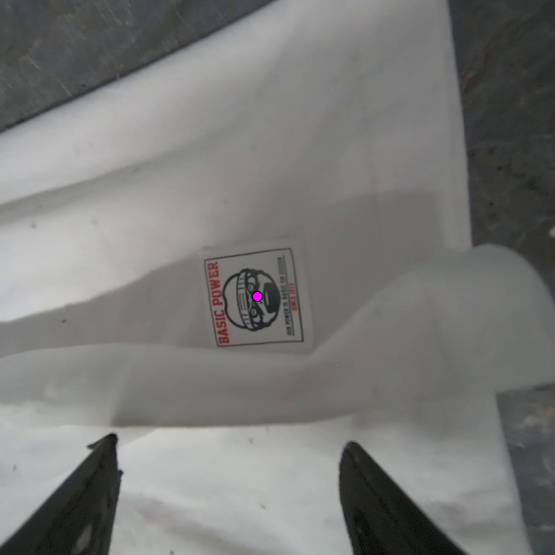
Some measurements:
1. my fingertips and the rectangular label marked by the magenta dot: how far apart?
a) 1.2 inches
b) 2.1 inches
b)
